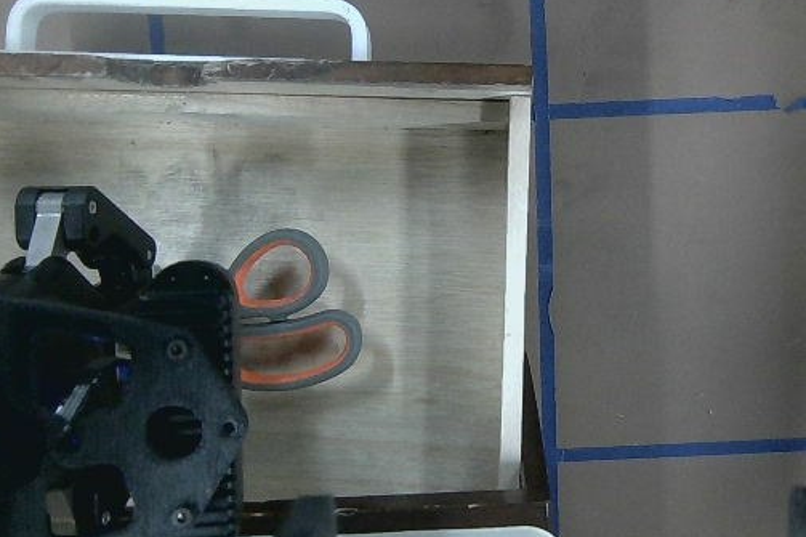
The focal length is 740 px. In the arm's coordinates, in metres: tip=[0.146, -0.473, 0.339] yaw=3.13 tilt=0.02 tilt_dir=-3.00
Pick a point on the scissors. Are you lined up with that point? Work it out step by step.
Scissors: at (268, 318)
Going straight down, the gripper lands at: (525, 326)
Gap right in the image ≈ -0.129 m
Gap up in the image ≈ -0.001 m
Image right, in the arm's axes = (cos(yaw), sin(yaw)) = (cos(3.13), sin(3.13)) = (-1.000, 0.012)
Image up, in the arm's axes = (-sin(yaw), cos(yaw)) = (-0.012, -1.000)
Move = gap right × image right + gap up × image up = -0.129 × (-1.000, 0.012) + (-0.001) × (-0.012, -1.000) = (0.129, -0.001) m
Target = tip + move = (0.146, -0.473) + (0.129, -0.001) = (0.275, -0.474) m
Distance to move = √(0.129² + (-0.001)²) = 0.129 m
Lined up (within 0.02 m)? 0.129 ≥ 0.02, so no
